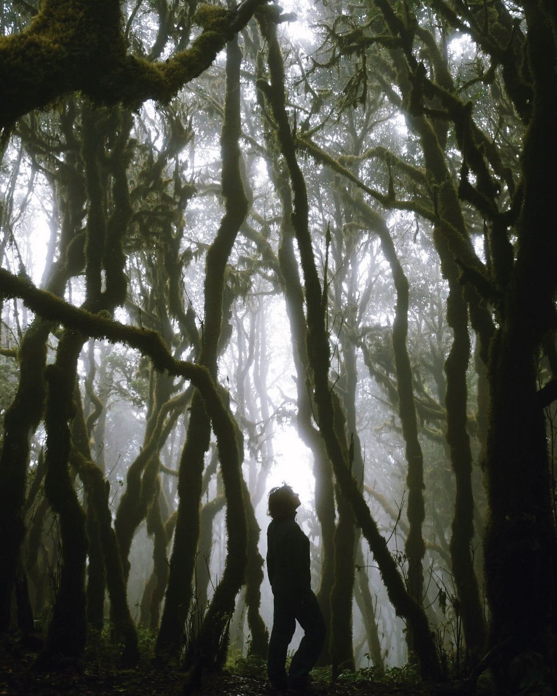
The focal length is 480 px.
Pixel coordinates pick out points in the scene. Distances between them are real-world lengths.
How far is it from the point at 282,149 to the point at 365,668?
22.3ft

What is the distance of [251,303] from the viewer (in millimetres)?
19912

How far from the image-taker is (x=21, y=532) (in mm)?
6659

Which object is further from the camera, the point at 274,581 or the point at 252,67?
the point at 252,67

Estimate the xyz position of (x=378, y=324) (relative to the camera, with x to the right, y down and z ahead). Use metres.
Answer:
(4.05, -0.96, 19.15)

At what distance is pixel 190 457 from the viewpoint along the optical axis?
23.3 ft

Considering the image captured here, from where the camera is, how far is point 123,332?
17.6 ft

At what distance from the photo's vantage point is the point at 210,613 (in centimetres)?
492

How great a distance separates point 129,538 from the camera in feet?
33.0

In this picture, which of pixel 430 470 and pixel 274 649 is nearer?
pixel 274 649

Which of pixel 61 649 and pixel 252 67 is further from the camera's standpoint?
pixel 252 67

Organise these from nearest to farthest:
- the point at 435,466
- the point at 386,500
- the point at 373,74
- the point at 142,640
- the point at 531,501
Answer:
the point at 531,501, the point at 142,640, the point at 373,74, the point at 386,500, the point at 435,466

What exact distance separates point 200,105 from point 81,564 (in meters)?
11.4

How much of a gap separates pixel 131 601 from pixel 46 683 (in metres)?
35.0

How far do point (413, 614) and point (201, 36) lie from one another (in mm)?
5845

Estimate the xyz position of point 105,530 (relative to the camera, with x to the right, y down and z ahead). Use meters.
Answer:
(-2.36, 2.49, 6.55)

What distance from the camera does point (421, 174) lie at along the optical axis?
9525 millimetres

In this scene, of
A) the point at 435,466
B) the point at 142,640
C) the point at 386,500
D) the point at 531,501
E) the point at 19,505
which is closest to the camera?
the point at 531,501

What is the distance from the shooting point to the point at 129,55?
11.3 feet

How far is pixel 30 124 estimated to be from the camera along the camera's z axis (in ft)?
32.6

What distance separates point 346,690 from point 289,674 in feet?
2.21

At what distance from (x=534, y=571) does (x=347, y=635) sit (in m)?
4.87

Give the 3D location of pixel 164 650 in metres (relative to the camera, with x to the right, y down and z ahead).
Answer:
(-1.48, 3.92, 6.21)
